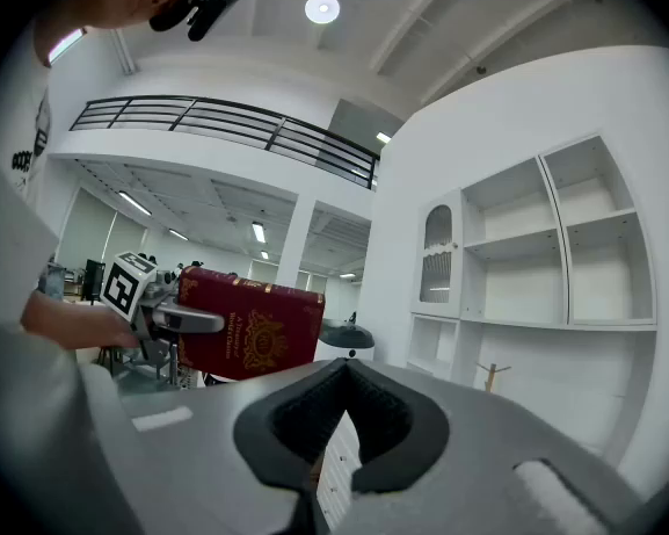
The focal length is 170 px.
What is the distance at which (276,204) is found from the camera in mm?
2689

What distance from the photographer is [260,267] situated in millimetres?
6162

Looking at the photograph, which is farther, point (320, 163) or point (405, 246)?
point (320, 163)

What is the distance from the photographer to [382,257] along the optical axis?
1763 mm

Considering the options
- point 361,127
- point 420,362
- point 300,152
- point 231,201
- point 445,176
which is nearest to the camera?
point 420,362

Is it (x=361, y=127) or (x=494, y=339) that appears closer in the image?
(x=494, y=339)

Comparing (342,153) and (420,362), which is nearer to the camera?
(420,362)

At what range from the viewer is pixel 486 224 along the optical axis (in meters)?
0.755

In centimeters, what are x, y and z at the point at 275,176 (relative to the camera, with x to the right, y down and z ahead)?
(-67.2, -101.7, 183.3)

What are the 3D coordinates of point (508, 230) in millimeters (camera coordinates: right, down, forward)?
(863, -199, 638)

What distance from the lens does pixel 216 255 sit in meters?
5.921

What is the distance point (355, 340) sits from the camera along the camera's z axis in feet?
3.809

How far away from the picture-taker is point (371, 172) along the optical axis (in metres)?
2.420

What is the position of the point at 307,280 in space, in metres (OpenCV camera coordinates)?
(-0.973, 0.459, 6.347)

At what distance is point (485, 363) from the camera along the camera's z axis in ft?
1.965

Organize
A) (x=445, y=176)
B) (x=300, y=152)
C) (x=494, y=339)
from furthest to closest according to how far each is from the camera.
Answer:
(x=300, y=152) > (x=445, y=176) > (x=494, y=339)

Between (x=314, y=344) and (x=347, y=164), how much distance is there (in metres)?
2.752

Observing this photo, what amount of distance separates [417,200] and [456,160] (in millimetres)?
456

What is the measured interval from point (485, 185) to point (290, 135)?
98.29 inches

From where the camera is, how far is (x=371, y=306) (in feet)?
5.656

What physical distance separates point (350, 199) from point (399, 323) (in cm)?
154.9

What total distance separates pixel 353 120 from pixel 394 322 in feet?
16.339

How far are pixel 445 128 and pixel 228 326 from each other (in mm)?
1996
